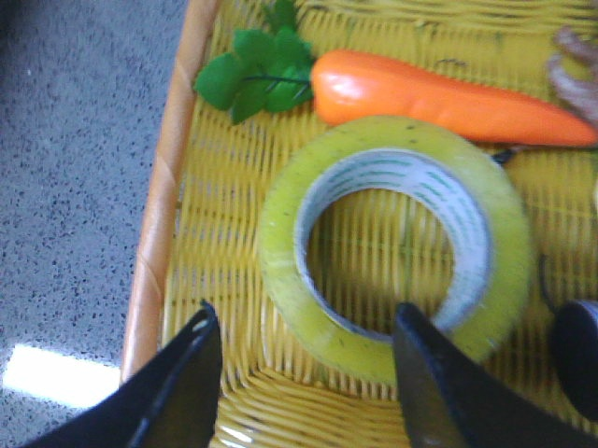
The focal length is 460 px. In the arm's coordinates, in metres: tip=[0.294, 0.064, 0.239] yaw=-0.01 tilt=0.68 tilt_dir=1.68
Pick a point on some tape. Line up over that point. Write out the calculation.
Tape: pixel (392, 246)
Spot straight below the gripper: (321, 347)
Error right in the image ≈ 0.036 m
Error up in the image ≈ 0.051 m
Image right, in the arm's axes = (cos(yaw), sin(yaw)) = (cos(-0.01), sin(-0.01)) = (1.000, -0.010)
Image up, in the arm's axes = (-sin(yaw), cos(yaw)) = (0.010, 1.000)
Move = error right · image right + error up · image up = 0.036 · (1.000, -0.010) + 0.051 · (0.010, 1.000) = (0.037, 0.051) m
Goal = tip + move = (0.294, 0.064) + (0.037, 0.051) = (0.331, 0.115) m
Distance to move = √(0.037² + 0.051²) = 0.063 m
Lined up before the move (within 0.02 m)? 0.063 ≥ 0.02, so no
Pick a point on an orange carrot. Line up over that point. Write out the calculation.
Orange carrot: pixel (448, 99)
Spot straight below the gripper: (321, 347)
Error right in the image ≈ 0.067 m
Error up in the image ≈ 0.119 m
Image right, in the arm's axes = (cos(yaw), sin(yaw)) = (cos(-0.01), sin(-0.01)) = (1.000, -0.010)
Image up, in the arm's axes = (-sin(yaw), cos(yaw)) = (0.010, 1.000)
Move = error right · image right + error up · image up = 0.067 · (1.000, -0.010) + 0.119 · (0.010, 1.000) = (0.068, 0.118) m
Goal = tip + move = (0.294, 0.064) + (0.068, 0.118) = (0.362, 0.182) m
Distance to move = √(0.068² + 0.118²) = 0.136 m
Lined up before the move (within 0.02 m)? 0.136 ≥ 0.02, so no
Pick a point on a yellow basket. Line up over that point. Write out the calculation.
Yellow basket: pixel (177, 187)
Spot straight below the gripper: (321, 347)
Error right in the image ≈ -0.060 m
Error up in the image ≈ 0.069 m
Image right, in the arm's axes = (cos(yaw), sin(yaw)) = (cos(-0.01), sin(-0.01)) = (1.000, -0.010)
Image up, in the arm's axes = (-sin(yaw), cos(yaw)) = (0.010, 1.000)
Move = error right · image right + error up · image up = -0.060 · (1.000, -0.010) + 0.069 · (0.010, 1.000) = (-0.059, 0.070) m
Goal = tip + move = (0.294, 0.064) + (-0.059, 0.070) = (0.235, 0.134) m
Distance to move = √((-0.059)² + 0.070²) = 0.092 m
Lined up before the move (within 0.02 m)? 0.092 ≥ 0.02, so no
